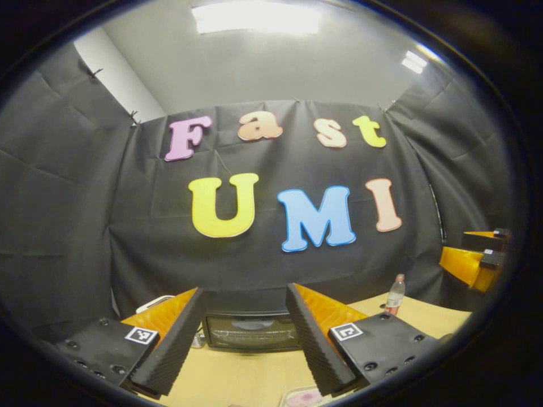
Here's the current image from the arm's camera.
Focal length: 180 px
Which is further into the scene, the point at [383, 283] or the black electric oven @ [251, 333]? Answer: The point at [383, 283].
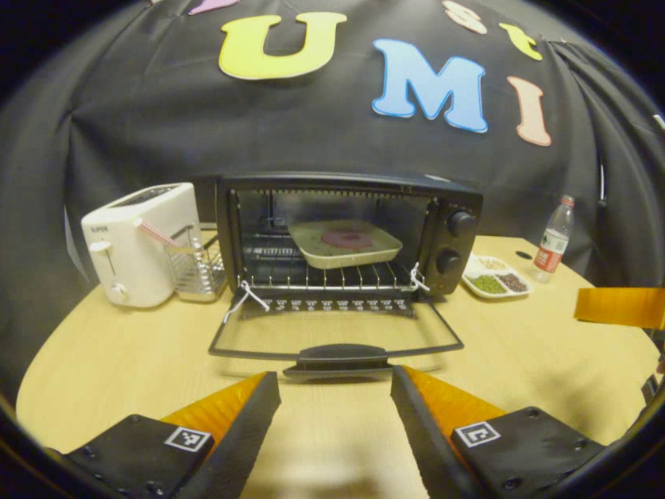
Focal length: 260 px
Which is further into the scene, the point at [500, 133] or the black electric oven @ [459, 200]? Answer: The point at [500, 133].
